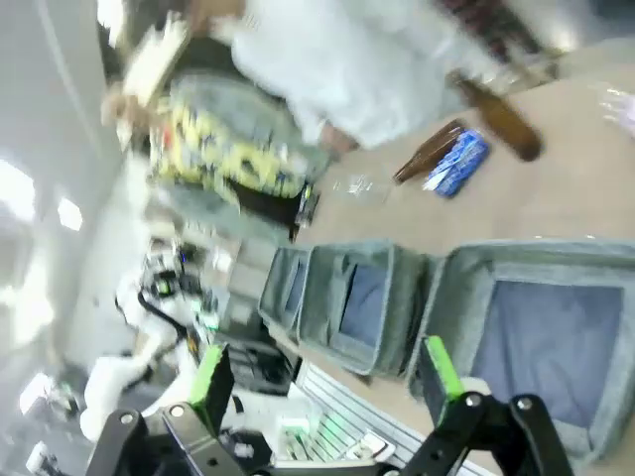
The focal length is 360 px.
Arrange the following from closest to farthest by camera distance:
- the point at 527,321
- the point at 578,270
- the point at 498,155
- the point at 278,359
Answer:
the point at 578,270 < the point at 527,321 < the point at 498,155 < the point at 278,359

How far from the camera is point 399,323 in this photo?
0.537 metres

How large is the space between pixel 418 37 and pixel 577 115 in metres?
0.493

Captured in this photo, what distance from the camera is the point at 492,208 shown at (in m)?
0.521

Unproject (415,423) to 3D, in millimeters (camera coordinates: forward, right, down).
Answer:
(505, 155, 281)

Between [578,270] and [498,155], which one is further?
[498,155]

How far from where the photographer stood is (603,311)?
304mm

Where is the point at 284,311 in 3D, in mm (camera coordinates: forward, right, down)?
(1098, -103, 203)

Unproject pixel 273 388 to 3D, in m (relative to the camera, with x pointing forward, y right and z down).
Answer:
(2.406, -0.314, 1.009)

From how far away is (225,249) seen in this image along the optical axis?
240.0cm

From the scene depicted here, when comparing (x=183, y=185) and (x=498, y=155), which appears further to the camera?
(x=183, y=185)

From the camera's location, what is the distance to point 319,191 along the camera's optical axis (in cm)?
118.4

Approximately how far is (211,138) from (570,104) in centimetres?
112.1

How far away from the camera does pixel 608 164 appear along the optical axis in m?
0.347

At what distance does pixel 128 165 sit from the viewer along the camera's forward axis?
17.133 feet

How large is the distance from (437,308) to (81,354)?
559.5cm

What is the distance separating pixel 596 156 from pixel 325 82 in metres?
0.683

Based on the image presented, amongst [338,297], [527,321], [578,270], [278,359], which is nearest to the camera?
[578,270]

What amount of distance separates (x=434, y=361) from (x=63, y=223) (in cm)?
452.8

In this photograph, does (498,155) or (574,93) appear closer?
(574,93)

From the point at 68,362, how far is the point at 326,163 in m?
5.233

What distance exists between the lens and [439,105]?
867 millimetres

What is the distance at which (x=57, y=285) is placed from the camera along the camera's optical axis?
3710mm
